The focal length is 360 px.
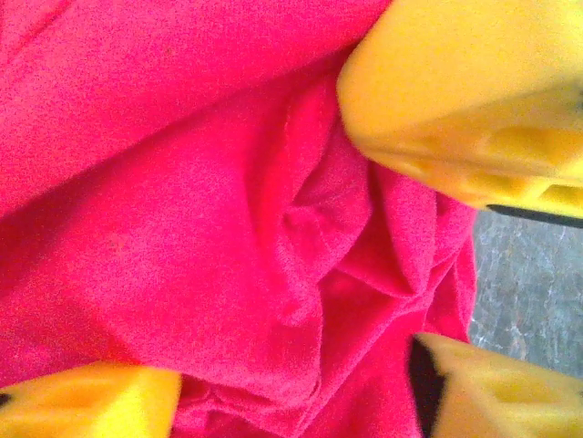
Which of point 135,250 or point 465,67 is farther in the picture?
point 135,250

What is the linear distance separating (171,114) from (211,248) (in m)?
0.03

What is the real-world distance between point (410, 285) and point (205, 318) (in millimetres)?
76

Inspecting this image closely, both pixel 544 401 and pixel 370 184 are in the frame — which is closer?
pixel 544 401

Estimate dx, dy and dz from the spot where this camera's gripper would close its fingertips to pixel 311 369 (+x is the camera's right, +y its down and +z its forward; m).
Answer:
(0.006, 0.008, 0.009)

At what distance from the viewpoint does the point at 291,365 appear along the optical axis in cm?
9.7

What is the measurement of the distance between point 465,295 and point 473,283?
0.01 meters

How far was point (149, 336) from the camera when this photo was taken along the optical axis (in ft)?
0.23

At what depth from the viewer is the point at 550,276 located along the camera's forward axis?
289mm

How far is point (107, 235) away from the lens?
2.58 inches

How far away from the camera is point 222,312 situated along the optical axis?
80 mm

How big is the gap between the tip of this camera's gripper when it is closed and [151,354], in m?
0.04

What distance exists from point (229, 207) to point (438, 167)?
0.141ft

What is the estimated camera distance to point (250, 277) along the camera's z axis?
0.09 meters

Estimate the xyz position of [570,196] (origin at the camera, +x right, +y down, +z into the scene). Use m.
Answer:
(0.050, -0.004, 0.062)

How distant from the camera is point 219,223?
78mm

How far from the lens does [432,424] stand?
74 mm

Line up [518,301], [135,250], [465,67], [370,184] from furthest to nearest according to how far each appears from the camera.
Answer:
1. [518,301]
2. [370,184]
3. [135,250]
4. [465,67]

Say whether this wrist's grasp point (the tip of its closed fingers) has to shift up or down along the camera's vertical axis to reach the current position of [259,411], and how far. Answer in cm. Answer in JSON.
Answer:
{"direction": "down", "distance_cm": 2.4}

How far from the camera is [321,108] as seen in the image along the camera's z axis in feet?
0.24

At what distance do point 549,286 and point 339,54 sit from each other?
0.31 m

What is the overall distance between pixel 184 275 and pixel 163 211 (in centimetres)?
1.4

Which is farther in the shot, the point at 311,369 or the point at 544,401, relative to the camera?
the point at 311,369

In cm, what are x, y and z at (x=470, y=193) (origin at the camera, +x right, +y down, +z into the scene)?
(3.6, -0.5, 7.0)

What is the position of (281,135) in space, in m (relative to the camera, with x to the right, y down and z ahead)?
(-0.001, -0.018, 0.076)

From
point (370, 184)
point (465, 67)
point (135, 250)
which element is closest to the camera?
point (465, 67)

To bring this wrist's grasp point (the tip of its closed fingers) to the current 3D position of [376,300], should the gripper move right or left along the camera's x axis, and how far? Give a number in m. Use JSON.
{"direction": "right", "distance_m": 0.032}
